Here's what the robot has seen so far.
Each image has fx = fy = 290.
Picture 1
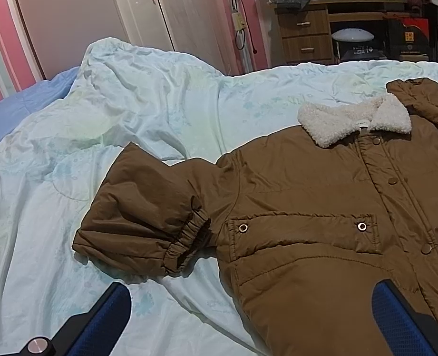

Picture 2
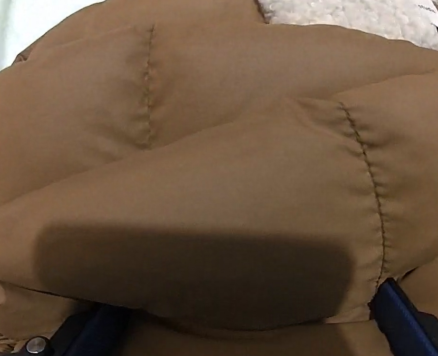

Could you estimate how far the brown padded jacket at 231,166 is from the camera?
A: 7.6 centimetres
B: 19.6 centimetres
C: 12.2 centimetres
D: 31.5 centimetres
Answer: A: 7.6 centimetres
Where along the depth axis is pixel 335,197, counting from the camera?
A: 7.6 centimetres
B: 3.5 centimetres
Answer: A: 7.6 centimetres
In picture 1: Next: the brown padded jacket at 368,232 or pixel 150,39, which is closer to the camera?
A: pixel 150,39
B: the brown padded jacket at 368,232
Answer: B: the brown padded jacket at 368,232
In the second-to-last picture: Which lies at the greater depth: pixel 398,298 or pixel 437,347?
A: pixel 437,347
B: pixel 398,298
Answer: B: pixel 398,298
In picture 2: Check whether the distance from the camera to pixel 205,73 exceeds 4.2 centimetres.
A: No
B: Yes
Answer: B: Yes
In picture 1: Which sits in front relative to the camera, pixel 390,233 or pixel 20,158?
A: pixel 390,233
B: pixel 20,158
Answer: A: pixel 390,233
